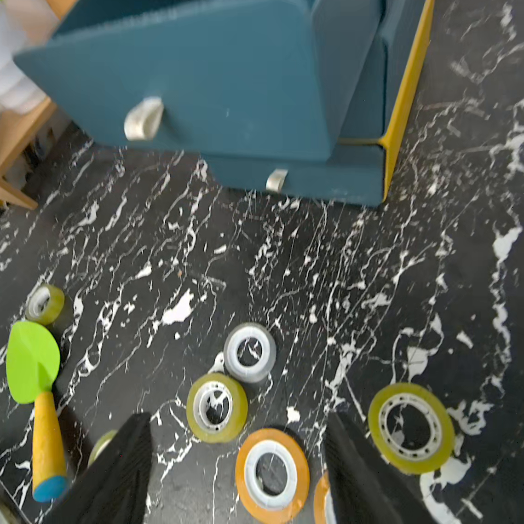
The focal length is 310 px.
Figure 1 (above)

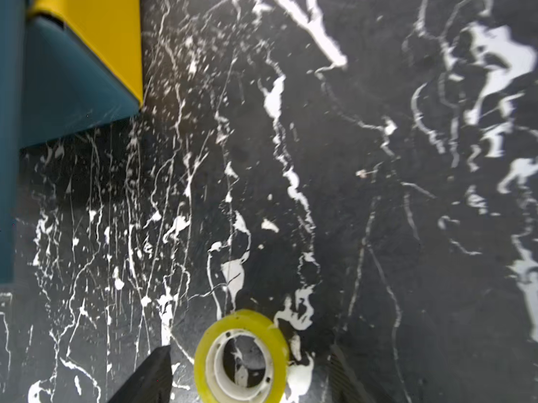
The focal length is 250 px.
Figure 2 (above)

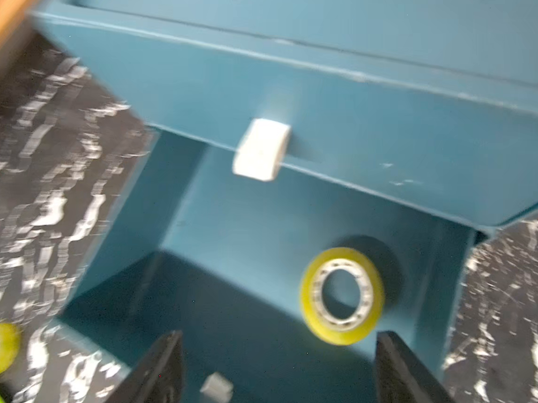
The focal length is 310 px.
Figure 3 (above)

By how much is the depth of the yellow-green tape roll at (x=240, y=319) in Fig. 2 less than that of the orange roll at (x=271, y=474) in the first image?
4.0 inches.
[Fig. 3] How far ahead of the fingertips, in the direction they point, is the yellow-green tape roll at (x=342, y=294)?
3.1 inches.
